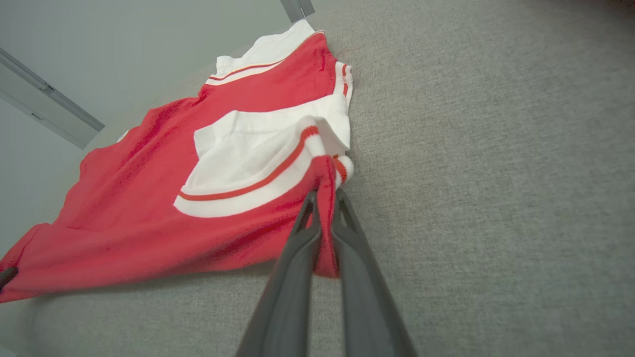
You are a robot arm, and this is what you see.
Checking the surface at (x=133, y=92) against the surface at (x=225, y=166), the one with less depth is the surface at (x=225, y=166).
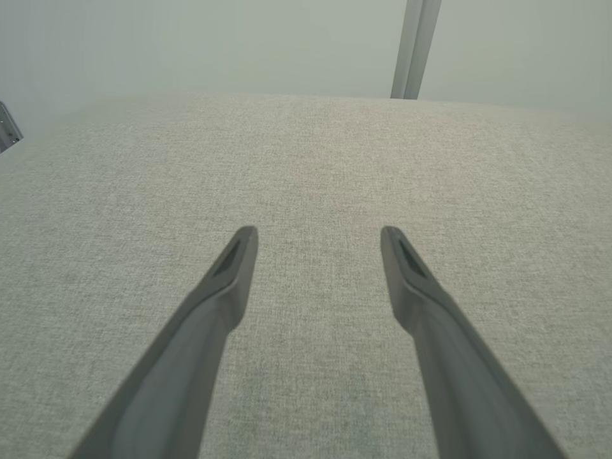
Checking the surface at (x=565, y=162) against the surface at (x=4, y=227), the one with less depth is the surface at (x=4, y=227).
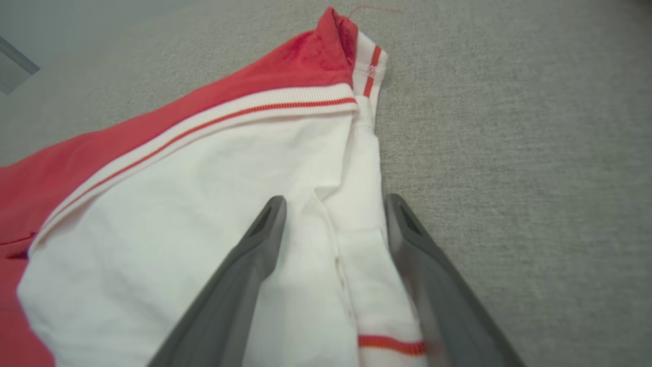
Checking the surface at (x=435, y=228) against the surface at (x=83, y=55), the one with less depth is the surface at (x=435, y=228).
